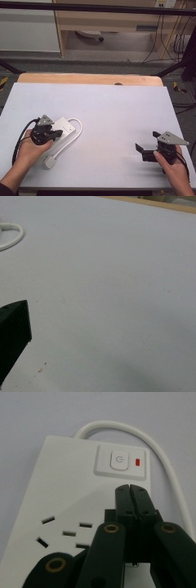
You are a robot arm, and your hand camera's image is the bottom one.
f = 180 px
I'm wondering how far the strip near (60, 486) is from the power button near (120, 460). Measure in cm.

around 5 cm

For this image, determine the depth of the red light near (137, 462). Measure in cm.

around 14 cm

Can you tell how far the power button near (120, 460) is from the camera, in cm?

around 13 cm

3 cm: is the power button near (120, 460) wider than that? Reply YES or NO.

NO

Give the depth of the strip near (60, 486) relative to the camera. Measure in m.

around 0.12 m

